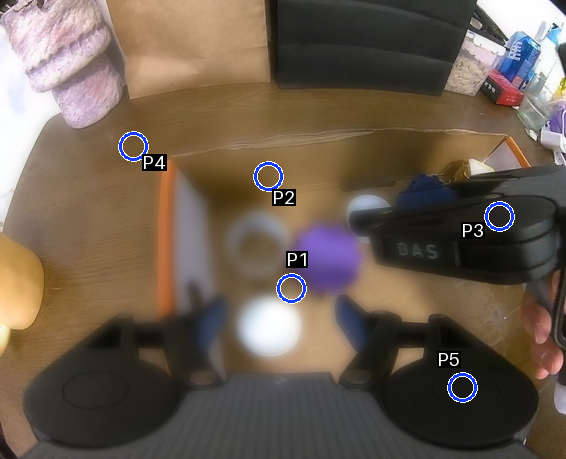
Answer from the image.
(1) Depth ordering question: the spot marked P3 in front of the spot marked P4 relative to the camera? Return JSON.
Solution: {"value": true}
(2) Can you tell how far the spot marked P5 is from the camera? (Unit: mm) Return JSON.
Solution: {"value_mm": 46}
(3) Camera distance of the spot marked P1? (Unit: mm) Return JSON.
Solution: {"value_mm": 197}
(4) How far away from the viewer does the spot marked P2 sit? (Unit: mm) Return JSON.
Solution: {"value_mm": 207}
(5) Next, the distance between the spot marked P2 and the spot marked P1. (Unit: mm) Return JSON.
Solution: {"value_mm": 89}
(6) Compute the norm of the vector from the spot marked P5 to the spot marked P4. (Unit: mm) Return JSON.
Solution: {"value_mm": 340}
